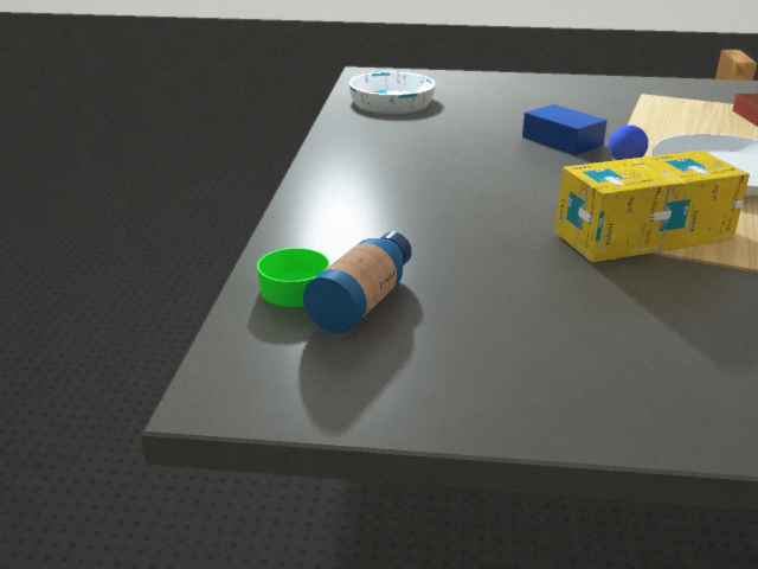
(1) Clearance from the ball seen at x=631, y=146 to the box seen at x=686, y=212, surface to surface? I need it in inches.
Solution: 5
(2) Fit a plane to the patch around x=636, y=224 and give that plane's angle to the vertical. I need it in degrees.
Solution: 0
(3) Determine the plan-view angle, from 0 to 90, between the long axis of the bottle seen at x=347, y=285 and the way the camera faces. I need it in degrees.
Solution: 28
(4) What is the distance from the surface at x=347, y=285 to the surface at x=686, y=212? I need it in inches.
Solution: 13
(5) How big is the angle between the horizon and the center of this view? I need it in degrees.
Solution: 29
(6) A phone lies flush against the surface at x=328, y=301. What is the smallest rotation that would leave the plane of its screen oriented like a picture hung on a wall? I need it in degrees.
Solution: 0
